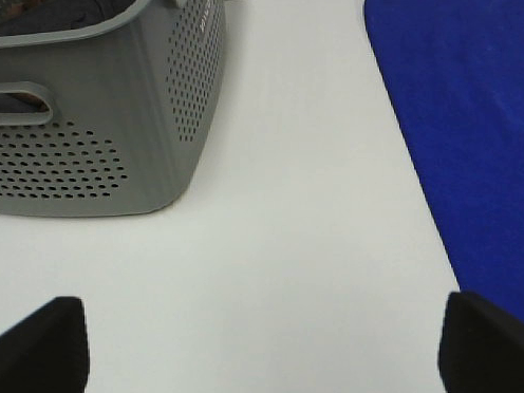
finger alignment to the perforated grey basket seen at 128,85:
left 3.4 inches and up 0.6 inches
the perforated grey basket seen at 128,85 forward offset from the jaw tips along the gripper's pointing direction:
10.1 inches
